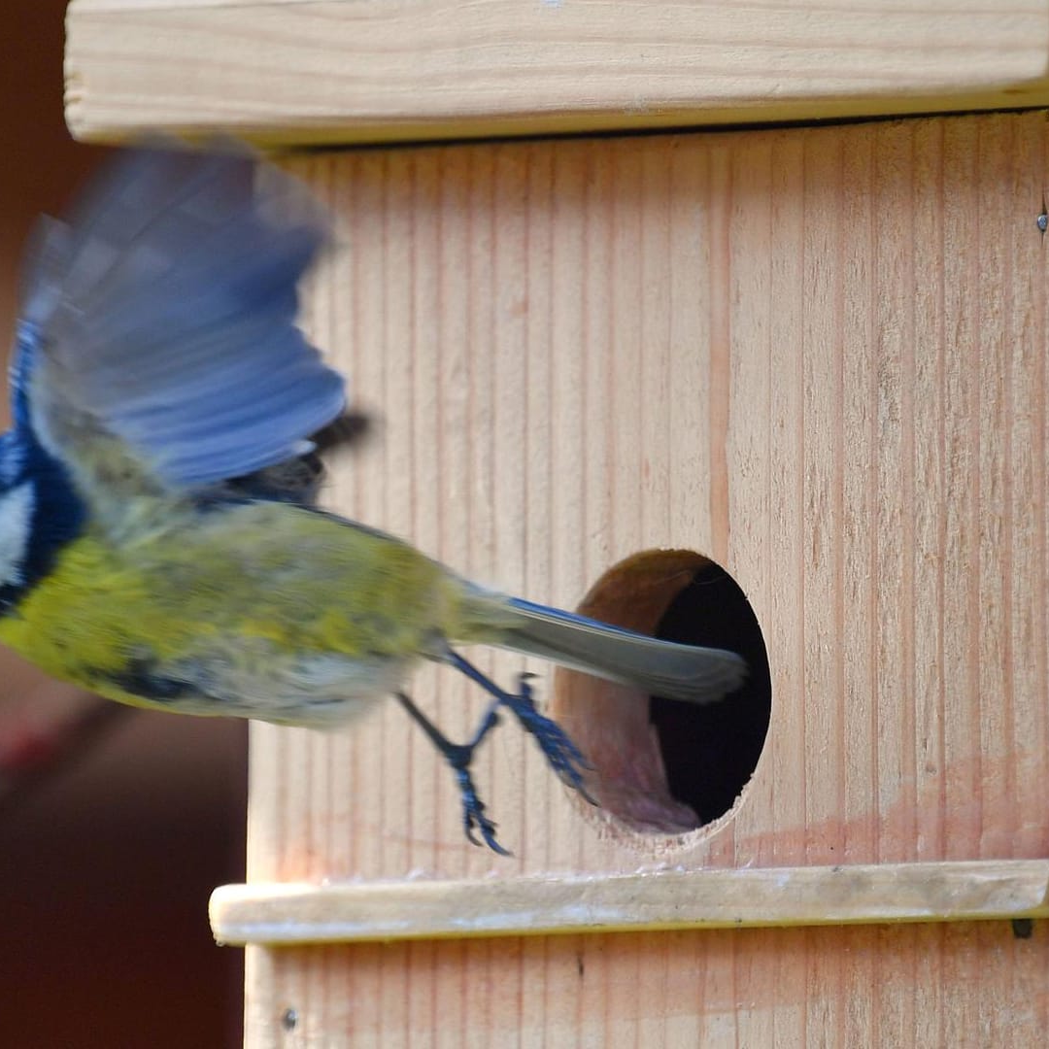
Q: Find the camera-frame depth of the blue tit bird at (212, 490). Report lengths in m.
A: 0.504 metres.
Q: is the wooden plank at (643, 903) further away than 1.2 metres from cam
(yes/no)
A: No.
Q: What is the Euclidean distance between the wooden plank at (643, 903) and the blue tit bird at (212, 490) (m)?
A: 0.083 metres.
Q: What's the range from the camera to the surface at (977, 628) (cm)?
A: 51.2 centimetres.
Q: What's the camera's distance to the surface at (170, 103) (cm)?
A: 54.7 centimetres.
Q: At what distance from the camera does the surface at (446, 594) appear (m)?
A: 0.534 metres.
